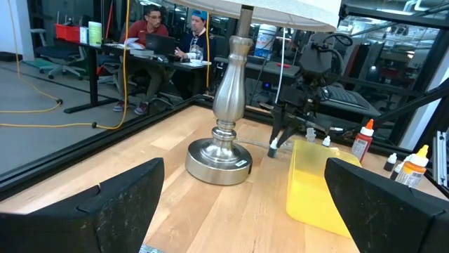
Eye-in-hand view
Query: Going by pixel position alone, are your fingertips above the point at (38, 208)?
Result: Yes.
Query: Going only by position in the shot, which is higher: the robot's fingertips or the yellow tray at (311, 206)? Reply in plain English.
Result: In the shot, the robot's fingertips appear higher than the yellow tray at (311, 206).
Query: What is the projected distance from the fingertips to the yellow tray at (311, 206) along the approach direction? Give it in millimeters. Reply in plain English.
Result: To be level with the yellow tray at (311, 206), the gripper must still advance 196 millimeters.
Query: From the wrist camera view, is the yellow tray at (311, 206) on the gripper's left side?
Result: No
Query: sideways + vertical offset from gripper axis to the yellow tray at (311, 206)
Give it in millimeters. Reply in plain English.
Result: To line the gripper up with the yellow tray at (311, 206) in its own frame, it should move 122 millimeters right and 180 millimeters down.
